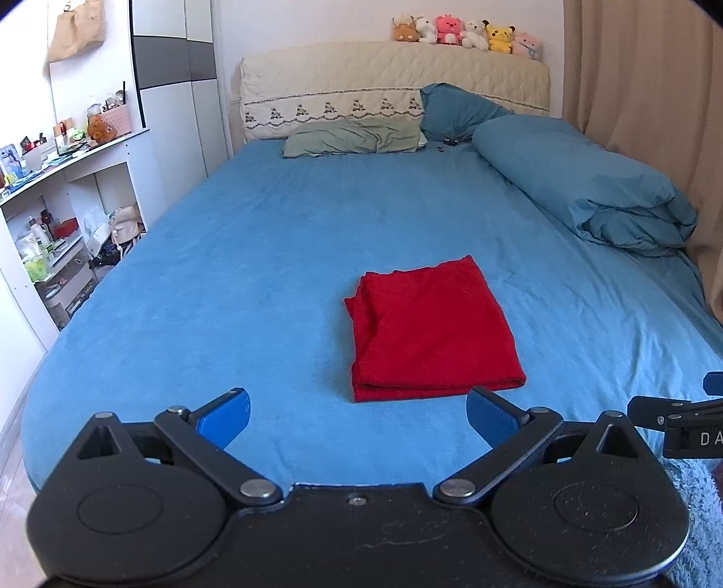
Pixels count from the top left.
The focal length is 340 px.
The camera is separated from the blue bed sheet at pixel (x=270, y=252) by 68.9 cm.
Comparing the rolled blue duvet at pixel (x=583, y=185) with the red garment at pixel (x=433, y=327), the object at greater depth is the rolled blue duvet.
Depth-wise, the spot at (x=294, y=53) exceeds the spot at (x=215, y=484) by 139.9 cm.
Along the camera's viewing axis, the spot at (x=481, y=132) is 124.3 cm out.
